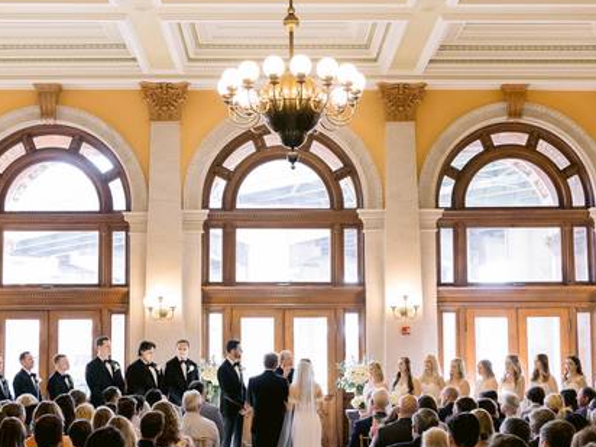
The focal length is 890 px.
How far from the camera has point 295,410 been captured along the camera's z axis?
1062 cm

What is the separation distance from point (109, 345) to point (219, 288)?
9.58 feet

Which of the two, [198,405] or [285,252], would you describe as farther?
[285,252]

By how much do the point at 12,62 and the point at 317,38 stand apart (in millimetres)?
4942

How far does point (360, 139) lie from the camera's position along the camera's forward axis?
15.1 m

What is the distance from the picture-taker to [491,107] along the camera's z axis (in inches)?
602

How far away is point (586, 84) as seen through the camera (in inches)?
593

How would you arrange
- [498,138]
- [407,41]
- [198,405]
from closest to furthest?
[198,405]
[407,41]
[498,138]

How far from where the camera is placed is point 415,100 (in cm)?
1501

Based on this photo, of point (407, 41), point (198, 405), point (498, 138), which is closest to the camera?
point (198, 405)

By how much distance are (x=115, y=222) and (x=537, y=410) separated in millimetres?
9745

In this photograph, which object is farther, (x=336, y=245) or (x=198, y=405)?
(x=336, y=245)

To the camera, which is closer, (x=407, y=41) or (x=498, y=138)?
(x=407, y=41)

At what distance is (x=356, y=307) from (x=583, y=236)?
4099mm

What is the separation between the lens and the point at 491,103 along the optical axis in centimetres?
1532

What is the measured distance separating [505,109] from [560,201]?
1855 mm

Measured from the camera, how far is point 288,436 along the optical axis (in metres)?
10.8

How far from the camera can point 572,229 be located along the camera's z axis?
15.3 metres

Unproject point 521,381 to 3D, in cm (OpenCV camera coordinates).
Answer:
(320, 226, 1266)

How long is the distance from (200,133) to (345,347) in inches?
171

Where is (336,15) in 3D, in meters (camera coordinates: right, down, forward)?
(0.50, -2.72, 11.90)

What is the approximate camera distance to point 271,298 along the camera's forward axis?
49.1 ft

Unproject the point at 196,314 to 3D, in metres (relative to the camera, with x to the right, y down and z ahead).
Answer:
(-1.68, 1.51, 14.59)
